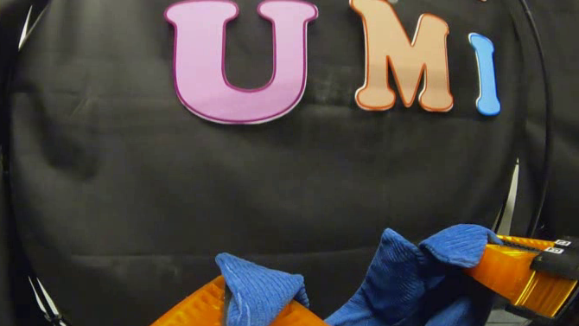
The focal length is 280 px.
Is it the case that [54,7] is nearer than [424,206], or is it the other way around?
[54,7]

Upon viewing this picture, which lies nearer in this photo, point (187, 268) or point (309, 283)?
point (187, 268)

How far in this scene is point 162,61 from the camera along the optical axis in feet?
1.406

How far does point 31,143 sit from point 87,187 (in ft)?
0.491

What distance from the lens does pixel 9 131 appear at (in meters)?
0.307

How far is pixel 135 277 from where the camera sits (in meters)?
0.429

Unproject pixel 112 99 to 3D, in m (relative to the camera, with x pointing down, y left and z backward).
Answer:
(-0.128, 0.312, -0.407)

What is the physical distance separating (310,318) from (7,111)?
1.931 ft

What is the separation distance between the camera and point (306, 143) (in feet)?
1.678

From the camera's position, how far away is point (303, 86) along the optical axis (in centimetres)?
49.4

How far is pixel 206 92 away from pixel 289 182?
0.787 feet

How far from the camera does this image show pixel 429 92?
56.9 centimetres

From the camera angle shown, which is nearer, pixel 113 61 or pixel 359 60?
pixel 113 61

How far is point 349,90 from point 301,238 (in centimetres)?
34.0

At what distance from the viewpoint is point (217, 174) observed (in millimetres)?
477

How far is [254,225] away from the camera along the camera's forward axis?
501 mm

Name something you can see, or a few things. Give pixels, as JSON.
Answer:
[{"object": "blue ribbed knit garment", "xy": [255, 297]}]

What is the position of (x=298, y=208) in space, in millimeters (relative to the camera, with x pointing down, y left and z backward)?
(99, -19, -521)
